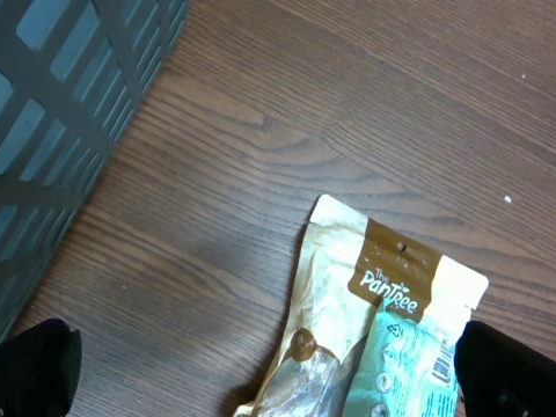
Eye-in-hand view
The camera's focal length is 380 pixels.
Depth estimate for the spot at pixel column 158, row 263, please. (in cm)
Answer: 27.6
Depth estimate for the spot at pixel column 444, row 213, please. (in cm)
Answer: 32.0
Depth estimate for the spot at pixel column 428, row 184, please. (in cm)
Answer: 32.0
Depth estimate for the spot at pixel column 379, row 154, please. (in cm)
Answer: 31.4
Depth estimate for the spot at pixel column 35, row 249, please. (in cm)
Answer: 20.9
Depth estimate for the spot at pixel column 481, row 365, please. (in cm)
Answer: 8.5
